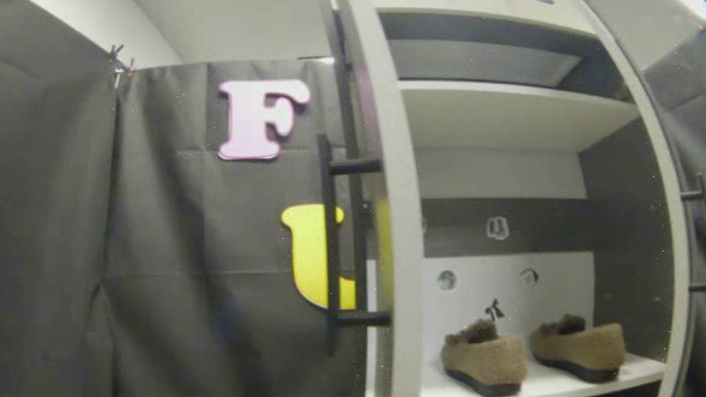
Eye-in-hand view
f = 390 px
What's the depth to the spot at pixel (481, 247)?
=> 789 mm
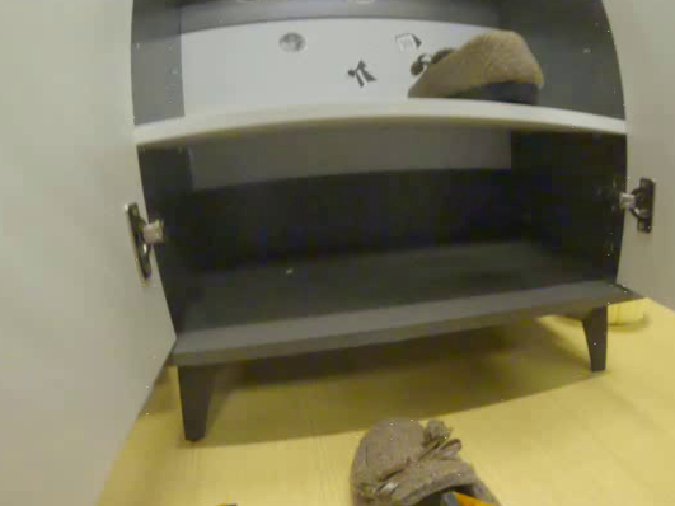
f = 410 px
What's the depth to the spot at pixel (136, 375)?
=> 297 mm
